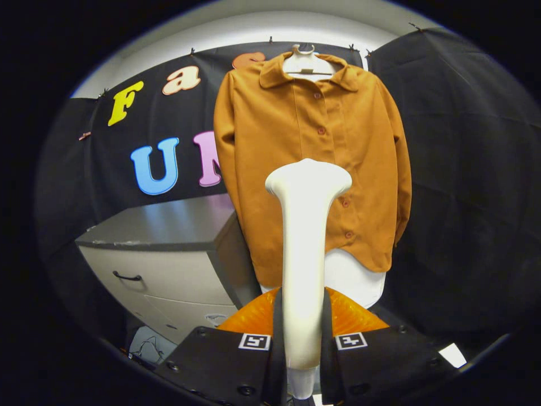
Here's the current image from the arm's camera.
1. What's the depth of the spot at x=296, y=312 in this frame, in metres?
0.099
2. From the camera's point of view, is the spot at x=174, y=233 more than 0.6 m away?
No.
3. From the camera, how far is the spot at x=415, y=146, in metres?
0.629
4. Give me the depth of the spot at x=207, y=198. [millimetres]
546
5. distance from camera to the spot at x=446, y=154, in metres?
0.453
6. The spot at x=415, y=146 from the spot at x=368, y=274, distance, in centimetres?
70.6
